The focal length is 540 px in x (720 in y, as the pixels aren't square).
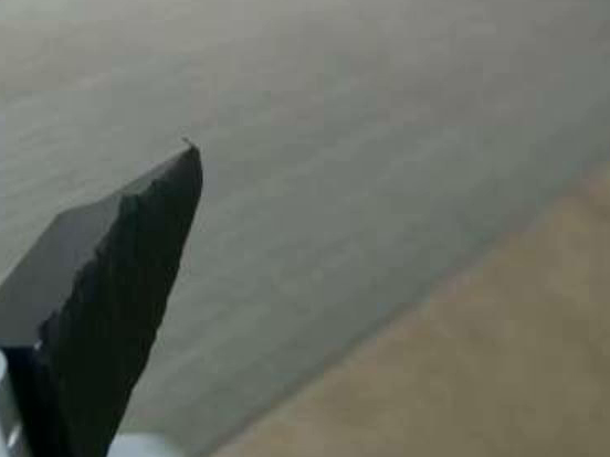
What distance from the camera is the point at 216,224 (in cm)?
101.8

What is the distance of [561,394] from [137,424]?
543 mm

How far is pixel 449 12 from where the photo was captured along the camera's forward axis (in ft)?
5.311

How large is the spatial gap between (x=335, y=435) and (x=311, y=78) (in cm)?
88.1

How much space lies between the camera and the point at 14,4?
2003 millimetres

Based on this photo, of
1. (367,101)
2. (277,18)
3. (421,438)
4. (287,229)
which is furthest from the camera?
(277,18)

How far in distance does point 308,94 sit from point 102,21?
0.860m

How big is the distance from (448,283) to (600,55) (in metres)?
0.822

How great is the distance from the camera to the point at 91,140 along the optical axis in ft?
4.190

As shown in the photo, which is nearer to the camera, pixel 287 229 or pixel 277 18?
pixel 287 229

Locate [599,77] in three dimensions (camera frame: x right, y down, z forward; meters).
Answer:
(0.725, -0.277, 1.206)

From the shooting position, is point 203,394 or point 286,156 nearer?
point 203,394

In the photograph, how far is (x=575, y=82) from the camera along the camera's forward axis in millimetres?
1206

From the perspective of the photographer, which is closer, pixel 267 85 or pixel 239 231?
pixel 239 231

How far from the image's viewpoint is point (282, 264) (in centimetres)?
92.0

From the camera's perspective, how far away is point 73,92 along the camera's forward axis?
1446 mm

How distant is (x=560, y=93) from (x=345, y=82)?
53.7cm

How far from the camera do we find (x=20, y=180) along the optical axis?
3.872 ft

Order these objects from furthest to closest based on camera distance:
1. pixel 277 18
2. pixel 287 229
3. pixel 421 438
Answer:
1. pixel 277 18
2. pixel 287 229
3. pixel 421 438

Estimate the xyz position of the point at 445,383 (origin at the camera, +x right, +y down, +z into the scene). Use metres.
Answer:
(0.186, 0.152, 0.693)

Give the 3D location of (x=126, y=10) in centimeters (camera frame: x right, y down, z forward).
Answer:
(-60.2, -56.3, 186.9)

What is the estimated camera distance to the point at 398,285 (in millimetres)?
842

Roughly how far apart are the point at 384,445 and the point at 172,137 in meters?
0.803
